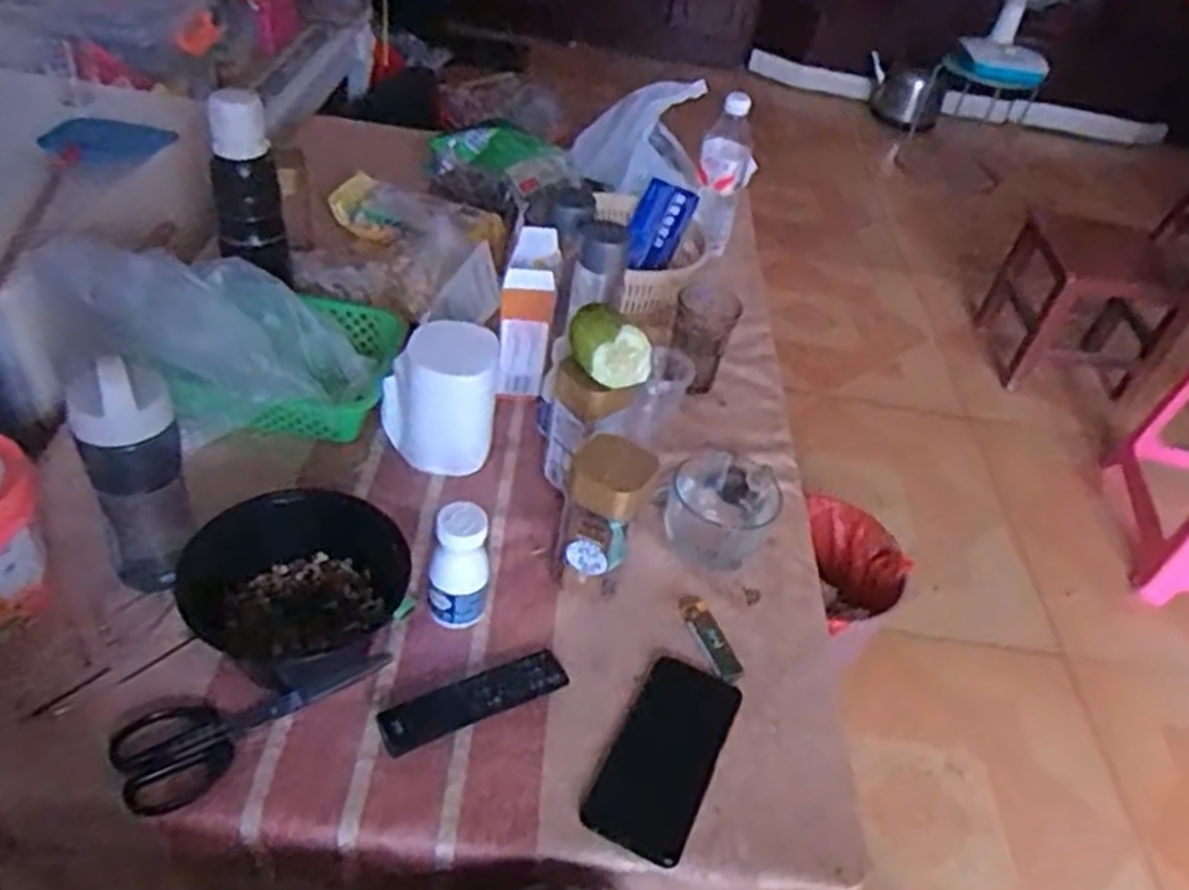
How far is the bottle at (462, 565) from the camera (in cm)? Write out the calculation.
Edges: (458, 501), (458, 629)
Real size across the view ≈ 10.5 cm
Apparent size = 629 − 501 = 128 px
Focal length ≈ 890 px
Depth = focal length × real size / apparent size = 890 × 10.5 / 128 = 73.0 cm
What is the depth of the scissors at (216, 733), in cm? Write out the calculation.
Edges: (107, 754), (391, 660)
Real size across the view ≈ 22.1 cm
Apparent size = √((391 − 107)² + (754 − 660)²) = 299 px
Depth = focal length × real size / apparent size = 890 × 22.1 / 299 = 65.8 cm
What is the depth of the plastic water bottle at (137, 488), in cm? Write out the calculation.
Edges: (96, 358), (171, 585)
Real size across the view ≈ 18.2 cm
Apparent size = √((171 − 96)² + (585 − 358)²) = 239 px
Depth = focal length × real size / apparent size = 890 × 18.2 / 239 = 67.8 cm
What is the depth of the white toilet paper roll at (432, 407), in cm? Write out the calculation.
Edges: (439, 320), (439, 475)
Real size across the view ≈ 15.2 cm
Apparent size = 475 − 320 = 155 px
Depth = focal length × real size / apparent size = 890 × 15.2 / 155 = 87.3 cm
